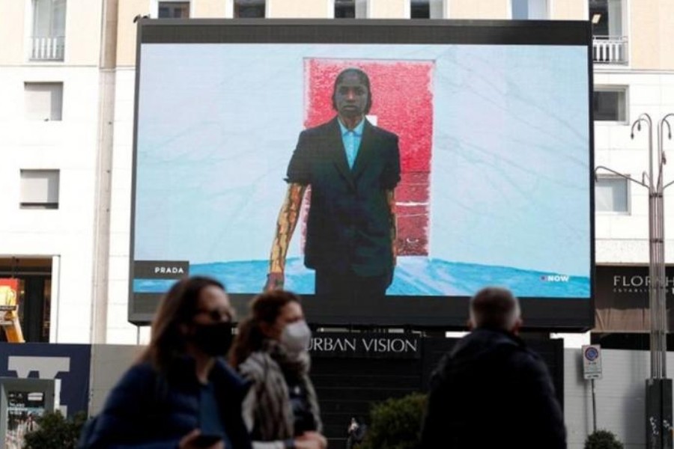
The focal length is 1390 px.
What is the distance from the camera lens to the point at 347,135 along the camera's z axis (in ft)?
95.9

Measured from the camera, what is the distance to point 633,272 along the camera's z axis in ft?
120

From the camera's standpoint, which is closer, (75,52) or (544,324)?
(544,324)

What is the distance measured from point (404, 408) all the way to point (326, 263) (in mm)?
15274

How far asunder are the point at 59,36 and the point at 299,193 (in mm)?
11465

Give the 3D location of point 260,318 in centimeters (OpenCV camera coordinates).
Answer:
(-30, 37, 540)

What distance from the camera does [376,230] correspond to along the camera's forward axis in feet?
93.8

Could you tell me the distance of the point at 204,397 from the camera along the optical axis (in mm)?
4375

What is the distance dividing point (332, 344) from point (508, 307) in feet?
72.8

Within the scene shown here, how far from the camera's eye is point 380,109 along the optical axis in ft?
96.4

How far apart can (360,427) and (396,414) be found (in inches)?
539

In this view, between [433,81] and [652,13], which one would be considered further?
[652,13]

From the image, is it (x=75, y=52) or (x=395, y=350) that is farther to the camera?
(x=75, y=52)

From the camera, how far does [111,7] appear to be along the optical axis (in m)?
37.2

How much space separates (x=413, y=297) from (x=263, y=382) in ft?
76.5

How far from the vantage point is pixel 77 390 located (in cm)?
2916

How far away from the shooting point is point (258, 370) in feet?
16.8

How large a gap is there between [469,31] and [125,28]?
36.3ft

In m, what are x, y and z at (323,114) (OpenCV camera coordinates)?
(-0.29, -2.34, 29.34)

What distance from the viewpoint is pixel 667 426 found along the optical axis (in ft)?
95.7

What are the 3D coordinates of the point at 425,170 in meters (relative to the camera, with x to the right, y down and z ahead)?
(1.87, -1.13, 29.19)
